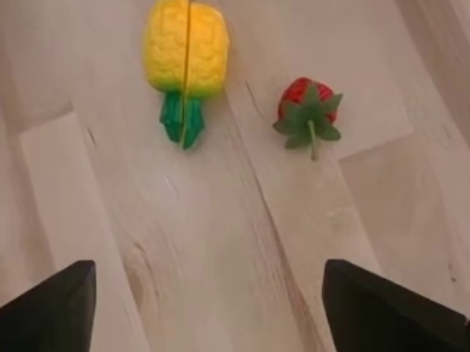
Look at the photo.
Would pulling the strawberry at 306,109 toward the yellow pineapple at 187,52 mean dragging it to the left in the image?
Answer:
yes
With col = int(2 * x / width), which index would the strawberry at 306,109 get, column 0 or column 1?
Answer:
column 1
